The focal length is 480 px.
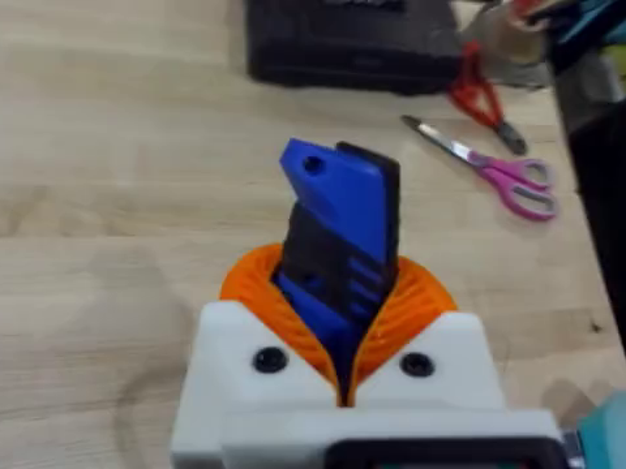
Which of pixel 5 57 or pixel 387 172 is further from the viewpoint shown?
pixel 5 57

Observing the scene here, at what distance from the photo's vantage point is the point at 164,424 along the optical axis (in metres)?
0.379

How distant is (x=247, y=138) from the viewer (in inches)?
18.66

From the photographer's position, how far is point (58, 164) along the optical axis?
0.419m

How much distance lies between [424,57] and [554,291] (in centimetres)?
29.1

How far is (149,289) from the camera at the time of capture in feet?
1.336

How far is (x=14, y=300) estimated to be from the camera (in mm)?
379

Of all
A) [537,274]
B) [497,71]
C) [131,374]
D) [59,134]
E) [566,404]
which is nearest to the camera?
[131,374]

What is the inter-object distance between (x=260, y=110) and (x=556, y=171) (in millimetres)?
366

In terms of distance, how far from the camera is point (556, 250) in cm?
53.6

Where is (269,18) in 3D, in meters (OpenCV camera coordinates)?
(-0.041, -0.203, 0.447)

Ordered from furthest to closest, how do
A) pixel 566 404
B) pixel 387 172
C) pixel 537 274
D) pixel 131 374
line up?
pixel 537 274
pixel 566 404
pixel 131 374
pixel 387 172

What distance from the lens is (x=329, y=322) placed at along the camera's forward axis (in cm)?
16.3

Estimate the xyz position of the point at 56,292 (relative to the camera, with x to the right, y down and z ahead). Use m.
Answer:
(-0.204, 0.046, 0.388)

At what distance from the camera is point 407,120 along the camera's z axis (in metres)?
0.531

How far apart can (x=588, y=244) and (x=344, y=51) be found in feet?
1.191

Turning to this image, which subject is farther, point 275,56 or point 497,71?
point 497,71

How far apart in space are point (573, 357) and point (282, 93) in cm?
41.7

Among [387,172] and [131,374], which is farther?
[131,374]

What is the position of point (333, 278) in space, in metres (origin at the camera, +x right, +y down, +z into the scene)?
(0.007, 0.015, 0.162)

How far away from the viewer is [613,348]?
20.27 inches

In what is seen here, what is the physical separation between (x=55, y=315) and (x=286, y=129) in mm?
267

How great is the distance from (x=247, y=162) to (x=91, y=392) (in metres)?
0.238
